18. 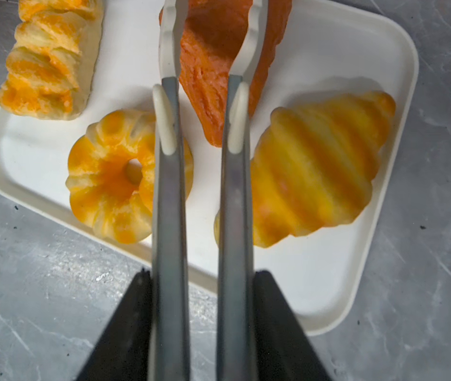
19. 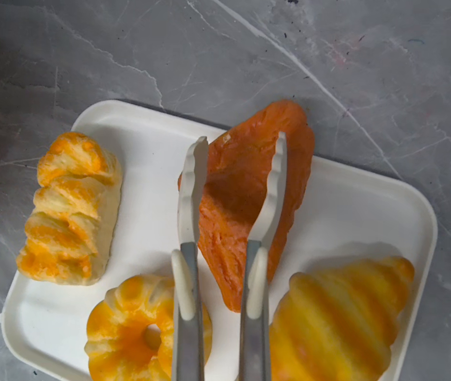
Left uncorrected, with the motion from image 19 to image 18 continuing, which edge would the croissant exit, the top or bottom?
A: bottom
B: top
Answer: B
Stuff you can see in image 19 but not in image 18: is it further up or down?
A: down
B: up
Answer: B
